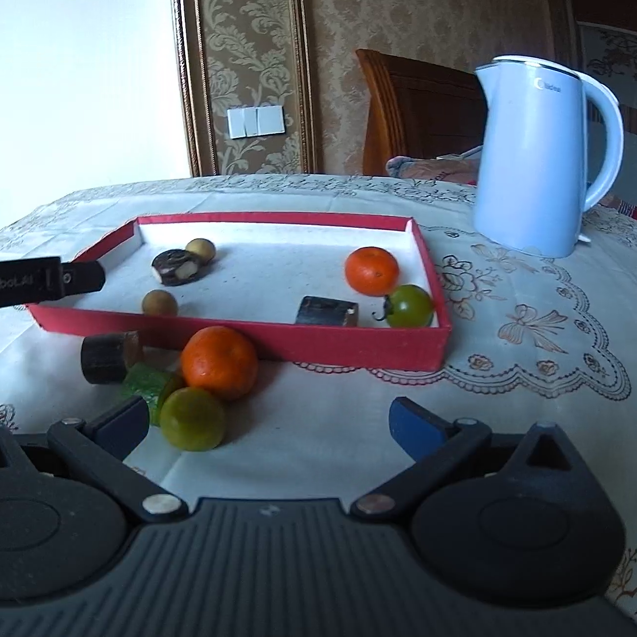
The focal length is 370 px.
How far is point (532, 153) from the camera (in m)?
0.302
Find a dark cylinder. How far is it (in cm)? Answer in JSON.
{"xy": [110, 357], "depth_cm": 20.9}
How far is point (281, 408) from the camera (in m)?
0.199
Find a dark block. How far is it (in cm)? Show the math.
Pixel: (327, 310)
Edge pixels: (298, 310), (358, 312)
Size in the image = sqrt((358 - 298)**2 + (312 - 310)**2) = 60 px
Actual size ~ 3.7 cm
Depth = focal length * actual size / size in the image = 370 * 3.7 / 60 = 22.8 cm
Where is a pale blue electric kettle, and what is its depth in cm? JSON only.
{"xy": [534, 162], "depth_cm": 30.5}
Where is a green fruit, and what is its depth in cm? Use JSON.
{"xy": [191, 419], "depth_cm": 16.6}
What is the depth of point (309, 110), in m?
1.046
